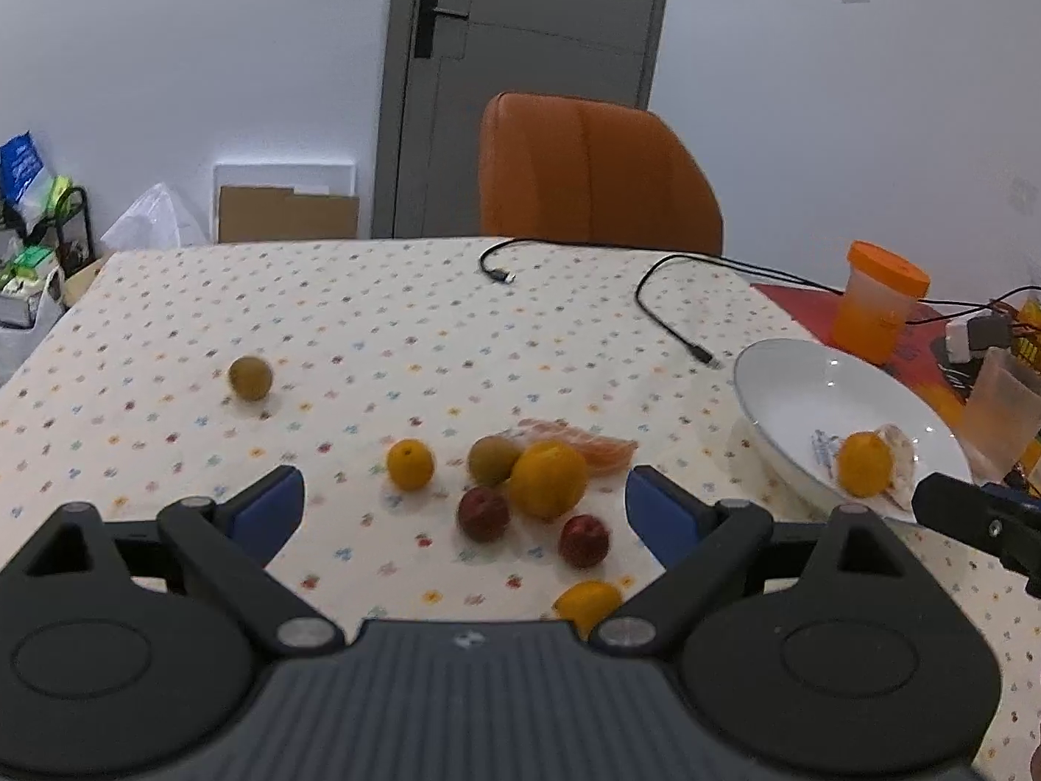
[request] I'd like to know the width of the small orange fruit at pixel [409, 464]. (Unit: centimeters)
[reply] 2.4
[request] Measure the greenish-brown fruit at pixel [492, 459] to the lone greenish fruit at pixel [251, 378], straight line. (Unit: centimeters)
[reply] 14.9
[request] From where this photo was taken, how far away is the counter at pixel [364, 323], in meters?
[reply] 0.405
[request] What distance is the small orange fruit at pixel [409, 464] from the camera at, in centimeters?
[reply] 25.9
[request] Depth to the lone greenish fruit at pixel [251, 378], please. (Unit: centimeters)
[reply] 30.3
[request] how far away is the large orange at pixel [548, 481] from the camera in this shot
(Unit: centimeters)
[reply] 24.6
